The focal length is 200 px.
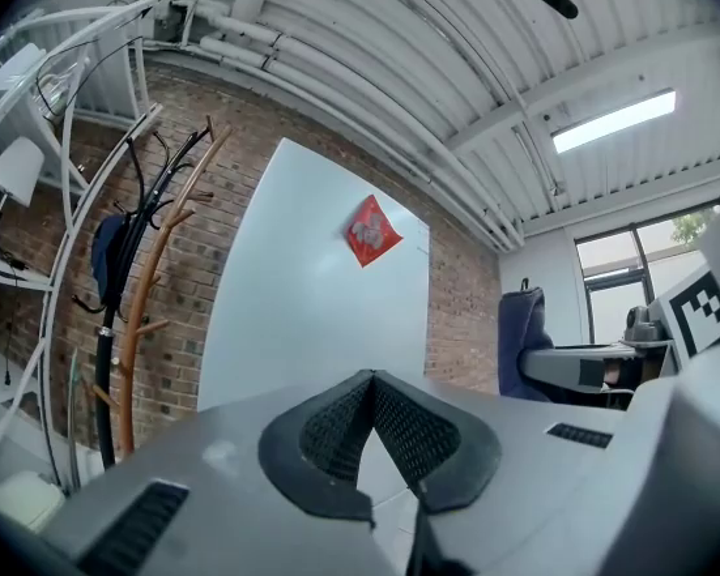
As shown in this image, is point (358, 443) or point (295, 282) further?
point (295, 282)

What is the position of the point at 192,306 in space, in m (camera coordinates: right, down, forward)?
(-0.695, 0.086, 0.691)

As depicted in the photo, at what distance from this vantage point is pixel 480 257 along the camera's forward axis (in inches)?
87.93

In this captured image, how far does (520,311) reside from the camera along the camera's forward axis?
143 mm

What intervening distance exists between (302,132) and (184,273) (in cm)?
110.1

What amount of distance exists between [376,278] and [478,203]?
200.4cm

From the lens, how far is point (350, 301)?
40.7cm

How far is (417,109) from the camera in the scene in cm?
121.7

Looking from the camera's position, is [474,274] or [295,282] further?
[474,274]

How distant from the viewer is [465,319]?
181.4cm

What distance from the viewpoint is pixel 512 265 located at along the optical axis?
8.186 ft

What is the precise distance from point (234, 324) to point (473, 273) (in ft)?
7.600

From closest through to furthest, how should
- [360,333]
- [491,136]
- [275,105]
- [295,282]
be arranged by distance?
1. [295,282]
2. [360,333]
3. [275,105]
4. [491,136]

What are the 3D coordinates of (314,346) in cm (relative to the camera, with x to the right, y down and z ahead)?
(-8.3, 10.8, 35.2)

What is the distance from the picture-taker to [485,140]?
1.180 m

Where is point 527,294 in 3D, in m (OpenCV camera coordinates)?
(0.146, 0.008, 0.141)

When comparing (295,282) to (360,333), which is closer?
(295,282)

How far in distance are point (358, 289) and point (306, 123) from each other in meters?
1.369

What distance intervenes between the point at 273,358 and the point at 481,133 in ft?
6.264

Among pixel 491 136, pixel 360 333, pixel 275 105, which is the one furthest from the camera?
pixel 491 136

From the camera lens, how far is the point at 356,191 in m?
0.450

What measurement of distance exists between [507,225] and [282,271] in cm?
252.7

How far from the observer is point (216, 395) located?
0.814 ft
